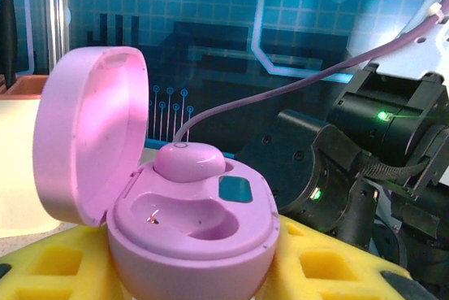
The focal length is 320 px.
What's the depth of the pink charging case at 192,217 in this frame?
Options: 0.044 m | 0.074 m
0.074 m
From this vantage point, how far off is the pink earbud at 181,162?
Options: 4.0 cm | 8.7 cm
8.7 cm
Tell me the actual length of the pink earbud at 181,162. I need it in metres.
0.020 m
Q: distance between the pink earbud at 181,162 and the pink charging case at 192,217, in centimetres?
1.7 cm
